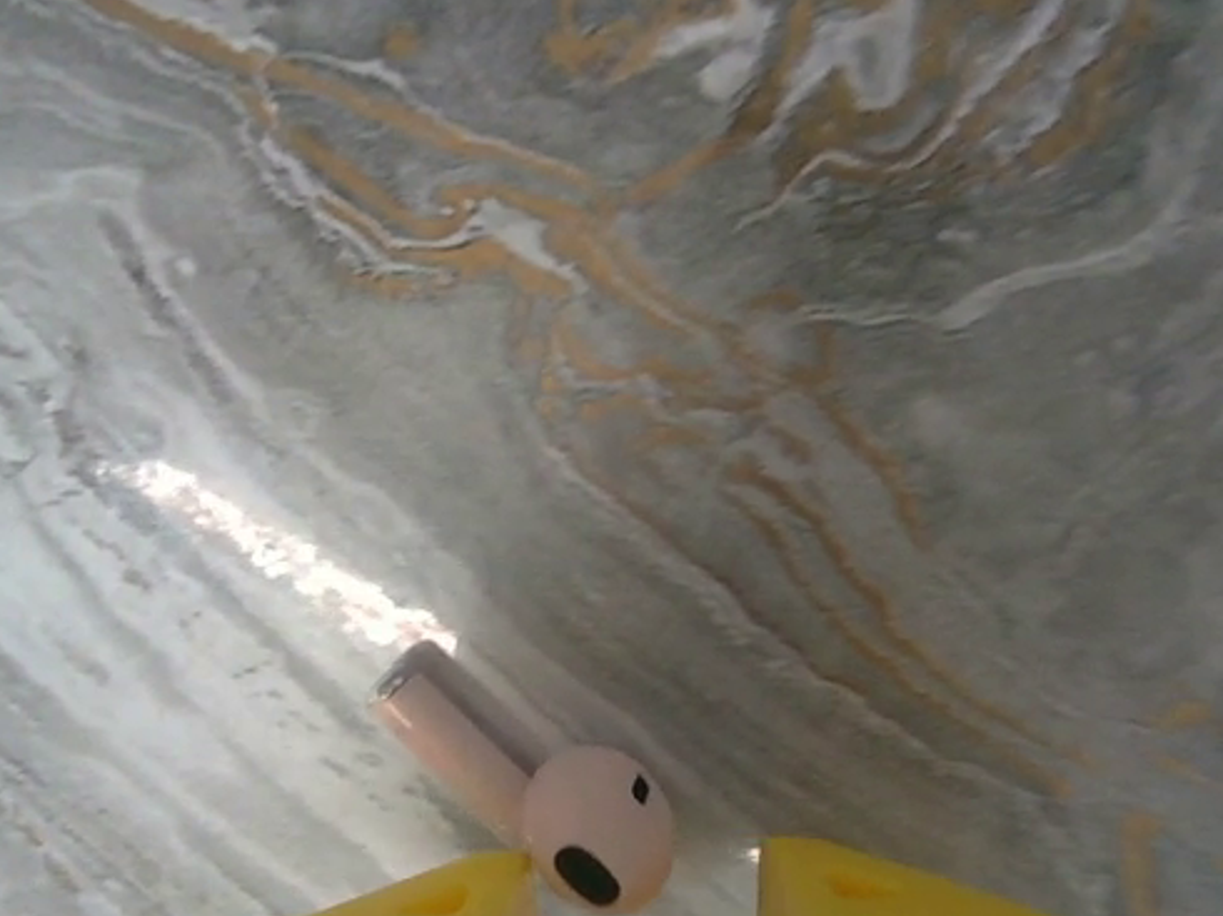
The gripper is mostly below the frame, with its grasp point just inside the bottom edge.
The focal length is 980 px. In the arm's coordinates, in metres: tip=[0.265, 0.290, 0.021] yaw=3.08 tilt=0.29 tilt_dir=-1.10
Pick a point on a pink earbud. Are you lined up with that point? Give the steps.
Pink earbud: pixel (595, 824)
Spot straight below the gripper: (646, 888)
Offset right in the picture ≈ -0.004 m
Offset up in the picture ≈ 0.009 m
Picture right, in the arm's axes = (cos(yaw), sin(yaw)) = (cos(3.08), sin(3.08)) = (-0.998, 0.062)
Picture up, in the arm's axes = (-sin(yaw), cos(yaw)) = (-0.062, -0.998)
Move = offset right · picture right + offset up · picture up = -0.004 · (-0.998, 0.062) + 0.009 · (-0.062, -0.998) = (0.003, -0.009) m
New position = tip + move = (0.265, 0.290) + (0.003, -0.009) = (0.268, 0.281) m
Distance to move = √(0.003² + (-0.009)²) = 0.009 m
Lined up (within 0.02 m)? 0.009 < 0.02, so yes
